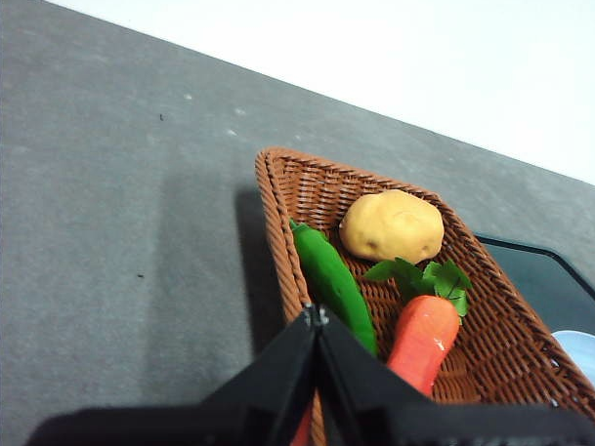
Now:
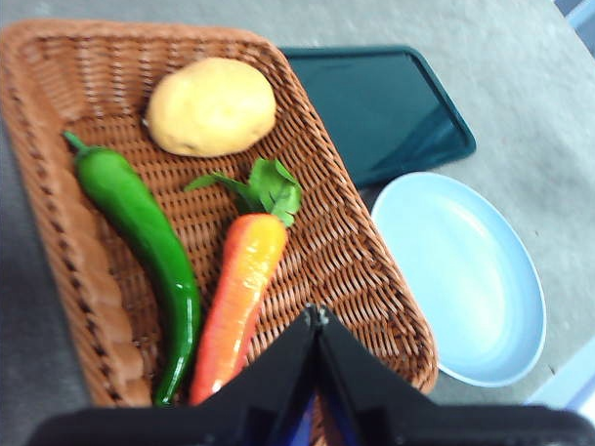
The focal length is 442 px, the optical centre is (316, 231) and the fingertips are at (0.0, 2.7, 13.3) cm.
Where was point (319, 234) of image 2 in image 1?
[488, 344]
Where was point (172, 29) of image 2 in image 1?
[367, 174]
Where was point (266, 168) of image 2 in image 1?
[437, 269]
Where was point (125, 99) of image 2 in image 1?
[322, 217]
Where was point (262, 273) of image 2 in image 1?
[438, 340]
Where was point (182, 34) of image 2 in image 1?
[374, 178]
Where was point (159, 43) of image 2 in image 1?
[357, 180]
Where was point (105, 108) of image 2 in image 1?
[306, 220]
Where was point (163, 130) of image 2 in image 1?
[356, 227]
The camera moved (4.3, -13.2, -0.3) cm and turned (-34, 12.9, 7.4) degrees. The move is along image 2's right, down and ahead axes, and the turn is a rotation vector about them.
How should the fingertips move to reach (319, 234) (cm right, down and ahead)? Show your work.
Same point in image 1: (488, 344)
Lens distortion: small
With the camera's turn undone = (488, 344) rotated by (34, -12.9, -7.4) degrees = (379, 57)
Disparity in y = 57 - 234 = -177 px
Pixels from centre = 57 - 231 = -174 px
Depth = (focal length * move down - pixels from centre * move ahead) / disparity = (442 * (-13.2) - (-174) * (-0.3)) / (-177) = (-5834.4 - 52.2) / (-177) = -5886.6 / (-177) = 33.3 cm
Right of the camera = (x - centre x) * depth / focal length = (319 - 316) * 33.3 / 442 = 0.2 cm
Down from the camera = (y - centre y) * depth / focal length = (234 - 231) * 33.3 / 442 = 0.2 cm
From the fingertips = (right, down, depth) - fingertips = (0.2, 0.2, 33.3) - (0.0, 2.7, 13.3) = (0.2, -2.5, 20.0) cm
Would the fingertips close on that exact spot? no
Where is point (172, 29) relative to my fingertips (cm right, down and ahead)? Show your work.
Same point in image 1: (367, 174)
Lens distortion: small
With the camera's turn undone = (367, 174) rotated by (34, -12.9, -7.4) degrees = (232, -160)
Disparity in y = -160 - 29 = -189 px
Pixels from centre = -160 - 231 = -391 px
Depth = (focal length * move down - pixels from centre * move ahead) / disparity = (442 * (-13.2) - (-391) * (-0.3)) / (-189) = (-5834.4 - 117.3) / (-189) = -5951.7 / (-189) = 31.5 cm
Right of the camera: about -10.1 cm
Down from the camera: about -14.2 cm
From the fingertips = (right, down, depth) - fingertips = (-10.1, -14.2, 31.5) - (0.0, 2.7, 13.3) = (-10.1, -16.9, 18.2) cm
Would the fingertips close on that exact spot? no
